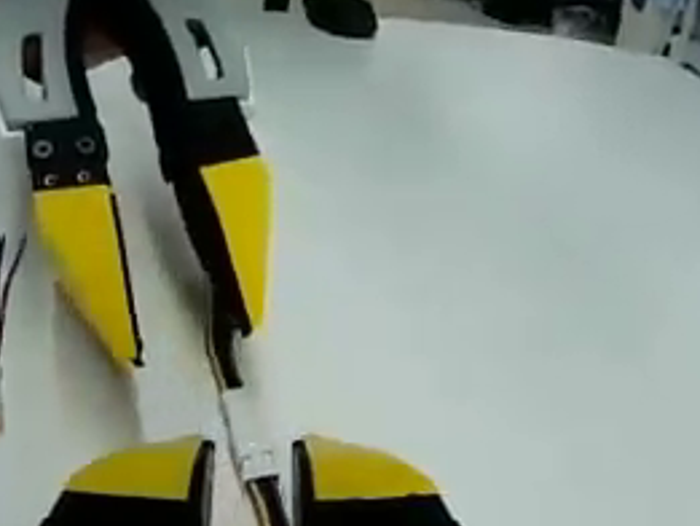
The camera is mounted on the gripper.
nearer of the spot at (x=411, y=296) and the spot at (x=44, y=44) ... spot at (x=44, y=44)
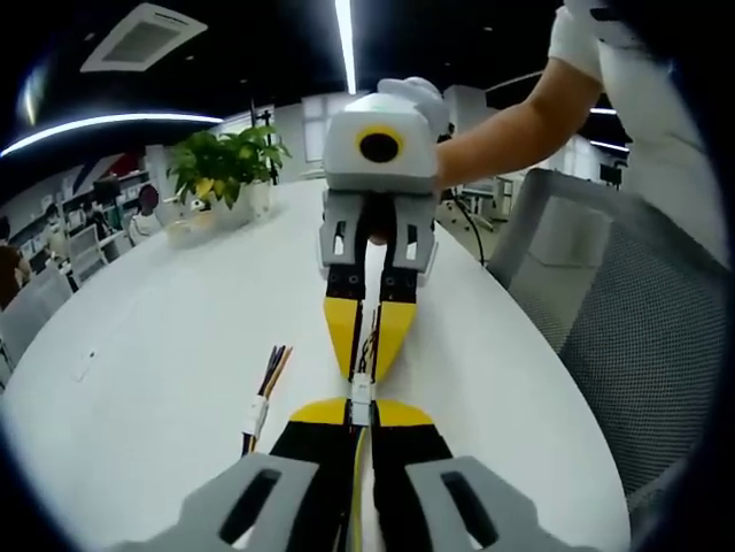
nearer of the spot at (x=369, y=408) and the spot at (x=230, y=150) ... spot at (x=369, y=408)
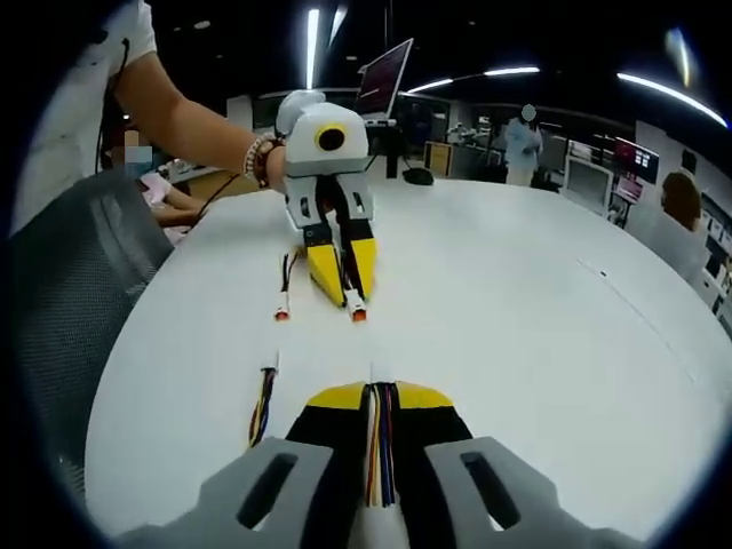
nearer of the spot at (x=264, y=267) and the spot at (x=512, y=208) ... spot at (x=264, y=267)
